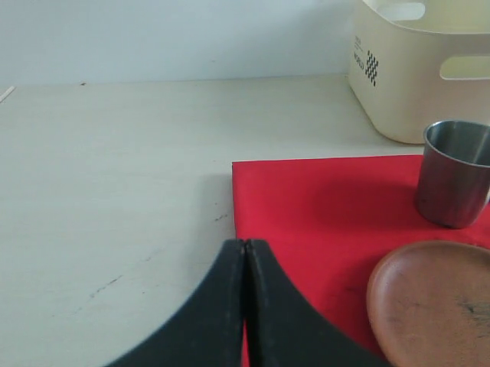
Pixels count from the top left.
Prompt: How far is the fingertip position from the red cloth at (331,215) in cm? Answer in a sentence.
Response: Distance from the claw tips to the red cloth at (331,215) is estimated at 25.9 cm.

Prompt: The plate at (429,288) - up or down from the gripper axis in the wrist image? Answer in a sentence.
Response: In the wrist camera image, pointing straight at the plate at (429,288) requires the gripper to move down.

Prompt: State the lateral offset of the plate at (429,288) with respect to the gripper tips. (in cm) Answer in a sentence.
Response: The lateral offset of the plate at (429,288) from the gripper fingertips is 13.9 cm right.

Prompt: does the gripper need to shift right to line up with the cup at (453,189)
Response: yes

Prompt: I want to know how far the cup at (453,189) is from the camera. (in cm) Answer in a sentence.
Response: The cup at (453,189) has a depth from the camera of 32.4 cm.

